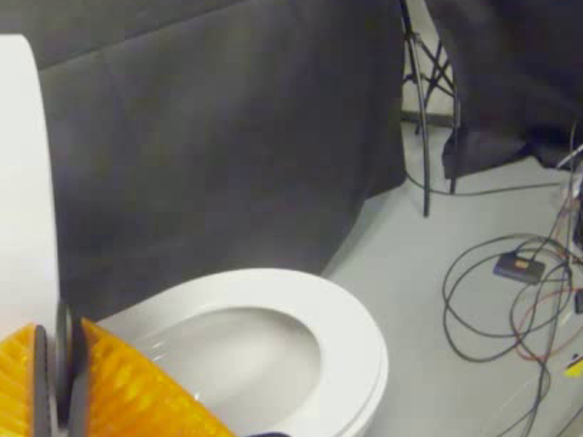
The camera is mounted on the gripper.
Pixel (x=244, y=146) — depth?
0.786 metres

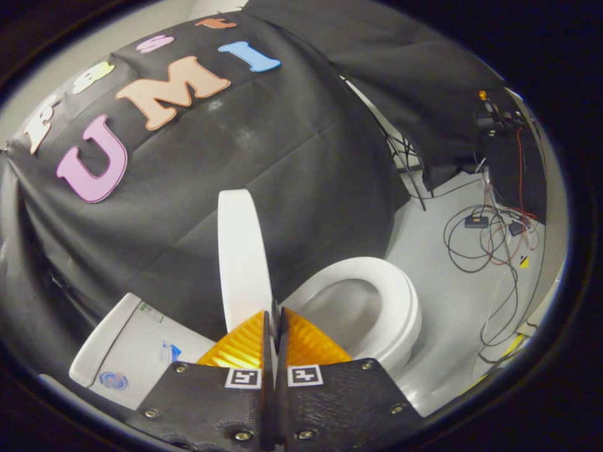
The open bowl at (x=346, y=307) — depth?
0.433 metres

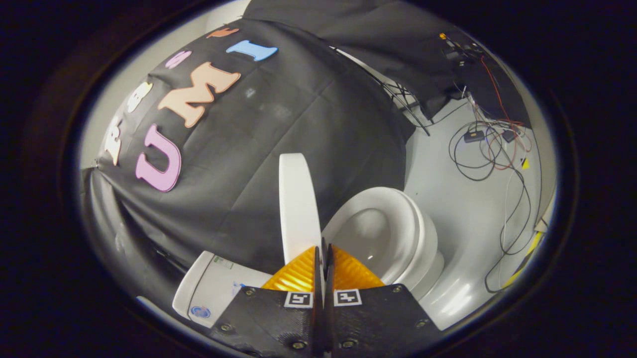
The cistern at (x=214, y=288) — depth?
0.243 metres

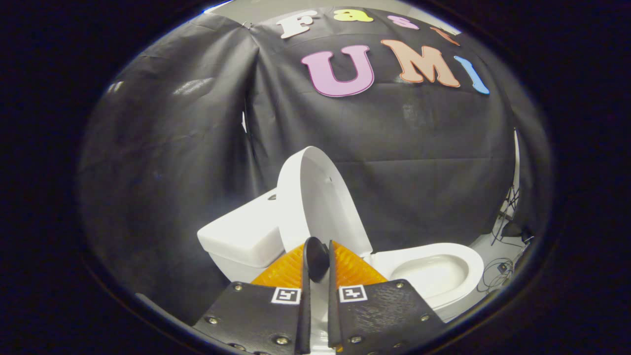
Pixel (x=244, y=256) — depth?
0.128 metres

